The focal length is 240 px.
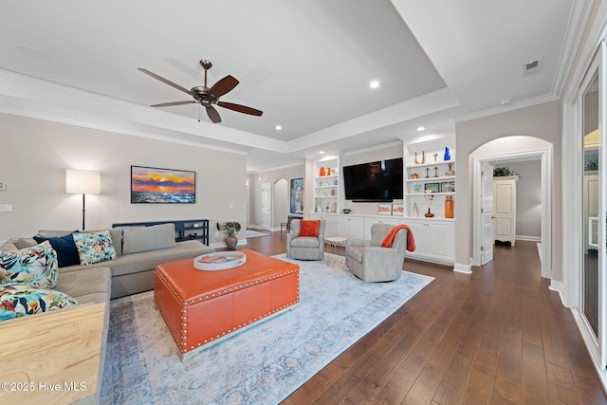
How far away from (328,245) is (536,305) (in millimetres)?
4130

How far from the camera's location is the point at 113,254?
2.98m

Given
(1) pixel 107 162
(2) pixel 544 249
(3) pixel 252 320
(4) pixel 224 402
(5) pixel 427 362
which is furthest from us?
(1) pixel 107 162

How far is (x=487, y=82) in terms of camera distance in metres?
2.83

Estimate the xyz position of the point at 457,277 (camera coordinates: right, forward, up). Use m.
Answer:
(2.40, 3.69, -1.17)

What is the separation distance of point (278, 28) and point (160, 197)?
4389 mm

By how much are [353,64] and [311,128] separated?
246 centimetres

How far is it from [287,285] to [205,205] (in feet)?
13.8

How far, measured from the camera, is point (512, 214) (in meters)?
6.36

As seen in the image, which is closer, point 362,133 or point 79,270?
point 79,270

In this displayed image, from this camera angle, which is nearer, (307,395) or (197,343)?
(307,395)

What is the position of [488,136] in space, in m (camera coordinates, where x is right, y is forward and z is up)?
(2.86, 3.64, 1.02)

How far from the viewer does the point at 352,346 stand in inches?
77.4

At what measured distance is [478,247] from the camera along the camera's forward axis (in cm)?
431

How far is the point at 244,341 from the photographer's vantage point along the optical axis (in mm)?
1989

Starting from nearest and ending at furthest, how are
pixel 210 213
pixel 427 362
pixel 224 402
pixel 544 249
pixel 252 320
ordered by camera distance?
pixel 224 402
pixel 427 362
pixel 252 320
pixel 544 249
pixel 210 213

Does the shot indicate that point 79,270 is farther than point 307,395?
Yes

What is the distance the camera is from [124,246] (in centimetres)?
321

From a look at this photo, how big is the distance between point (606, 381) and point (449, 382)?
3.27 ft

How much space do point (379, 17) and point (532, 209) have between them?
774 centimetres

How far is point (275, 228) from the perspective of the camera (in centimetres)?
974

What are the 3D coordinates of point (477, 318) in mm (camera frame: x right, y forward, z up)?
(1795, 2436, -1193)

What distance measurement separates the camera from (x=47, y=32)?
2377mm
